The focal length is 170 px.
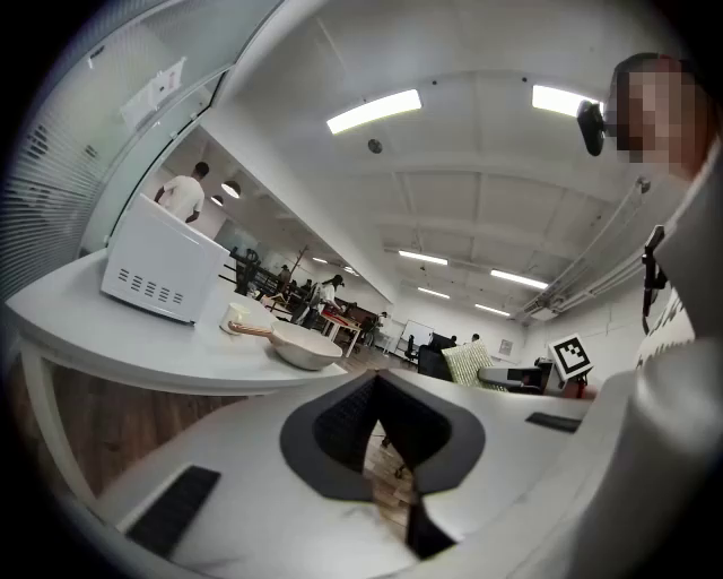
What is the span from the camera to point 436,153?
2.206 meters

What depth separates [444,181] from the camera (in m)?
2.648

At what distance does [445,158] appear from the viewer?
7.256ft

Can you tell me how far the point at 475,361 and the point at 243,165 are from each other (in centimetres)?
314.1

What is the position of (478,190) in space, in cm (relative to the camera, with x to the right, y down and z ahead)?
(183.5, -164.3, 247.1)

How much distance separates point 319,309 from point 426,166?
308.1 cm

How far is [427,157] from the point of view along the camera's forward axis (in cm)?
233.2

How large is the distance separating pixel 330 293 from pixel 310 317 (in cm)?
57.8

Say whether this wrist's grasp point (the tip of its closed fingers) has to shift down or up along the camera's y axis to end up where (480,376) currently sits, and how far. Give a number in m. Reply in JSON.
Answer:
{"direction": "down", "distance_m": 0.105}

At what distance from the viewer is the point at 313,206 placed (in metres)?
2.974

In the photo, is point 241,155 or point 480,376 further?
point 241,155

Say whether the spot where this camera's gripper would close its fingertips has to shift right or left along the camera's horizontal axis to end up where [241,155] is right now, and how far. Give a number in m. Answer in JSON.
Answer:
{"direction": "left", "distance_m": 1.871}

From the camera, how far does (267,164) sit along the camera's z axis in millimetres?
2042

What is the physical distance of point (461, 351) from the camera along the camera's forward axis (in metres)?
0.293

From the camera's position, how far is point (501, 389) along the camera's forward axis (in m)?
0.216

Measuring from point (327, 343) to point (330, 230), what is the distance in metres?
3.164

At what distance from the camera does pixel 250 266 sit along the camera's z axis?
6.584ft

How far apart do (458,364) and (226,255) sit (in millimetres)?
630

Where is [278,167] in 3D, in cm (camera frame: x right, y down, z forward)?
(-150.6, -186.2, 219.6)

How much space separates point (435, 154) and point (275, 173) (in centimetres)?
255.9

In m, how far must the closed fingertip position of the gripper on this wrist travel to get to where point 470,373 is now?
0.245

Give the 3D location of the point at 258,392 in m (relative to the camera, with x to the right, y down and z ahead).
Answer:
(-0.308, 0.291, 0.361)
